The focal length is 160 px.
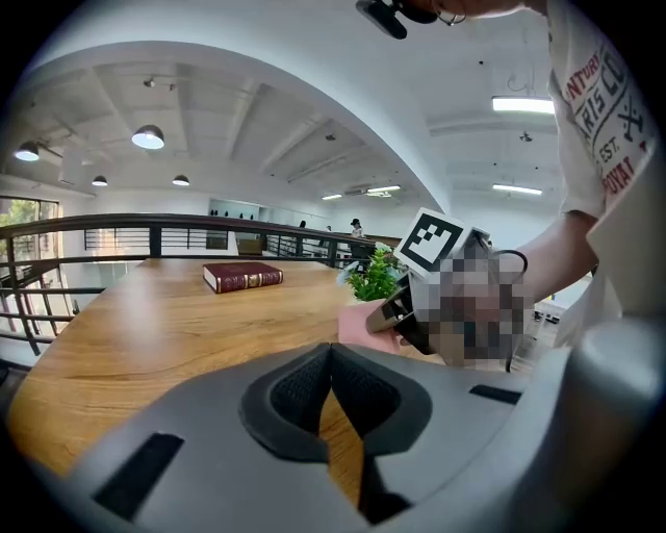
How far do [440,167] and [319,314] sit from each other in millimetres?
4235

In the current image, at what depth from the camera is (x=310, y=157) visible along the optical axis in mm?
3904

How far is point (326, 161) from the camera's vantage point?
3944 millimetres

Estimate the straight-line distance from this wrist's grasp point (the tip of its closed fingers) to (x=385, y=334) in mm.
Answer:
138

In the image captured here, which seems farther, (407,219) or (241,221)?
(407,219)

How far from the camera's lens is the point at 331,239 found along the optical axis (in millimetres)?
1330

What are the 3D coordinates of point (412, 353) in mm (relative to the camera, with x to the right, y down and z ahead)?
(147, 155, 243)

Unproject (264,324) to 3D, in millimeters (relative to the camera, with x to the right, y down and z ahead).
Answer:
(-126, 110, 279)

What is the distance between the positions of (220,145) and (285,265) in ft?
16.61

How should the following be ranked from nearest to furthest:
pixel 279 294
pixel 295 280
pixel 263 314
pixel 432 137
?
pixel 263 314, pixel 279 294, pixel 295 280, pixel 432 137

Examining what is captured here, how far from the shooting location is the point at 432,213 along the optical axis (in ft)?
0.46

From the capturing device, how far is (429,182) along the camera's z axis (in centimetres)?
243.4

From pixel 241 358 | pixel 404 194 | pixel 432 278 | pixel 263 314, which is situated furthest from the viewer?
pixel 404 194

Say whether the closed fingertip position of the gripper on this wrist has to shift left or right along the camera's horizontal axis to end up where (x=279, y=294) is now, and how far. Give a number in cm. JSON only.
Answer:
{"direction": "left", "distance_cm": 15.4}

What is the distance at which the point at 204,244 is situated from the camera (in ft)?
14.51

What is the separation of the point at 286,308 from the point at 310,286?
192 mm

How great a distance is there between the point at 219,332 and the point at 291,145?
4.57 meters

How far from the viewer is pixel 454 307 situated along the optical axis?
0.380 ft

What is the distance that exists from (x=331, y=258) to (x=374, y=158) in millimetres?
3481

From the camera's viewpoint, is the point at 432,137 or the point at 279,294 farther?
the point at 432,137

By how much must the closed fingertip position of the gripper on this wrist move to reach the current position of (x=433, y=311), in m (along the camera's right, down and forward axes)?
(0.088, -0.012, 0.018)

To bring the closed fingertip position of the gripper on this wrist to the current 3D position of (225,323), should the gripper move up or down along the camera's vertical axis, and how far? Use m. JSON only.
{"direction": "down", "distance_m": 0.051}

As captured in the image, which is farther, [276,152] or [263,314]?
[276,152]

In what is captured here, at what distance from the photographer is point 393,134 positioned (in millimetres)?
1544

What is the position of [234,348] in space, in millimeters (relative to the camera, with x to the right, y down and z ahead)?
(-143, 121, 198)

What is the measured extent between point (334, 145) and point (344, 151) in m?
0.33

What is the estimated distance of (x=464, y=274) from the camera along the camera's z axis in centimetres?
11.1
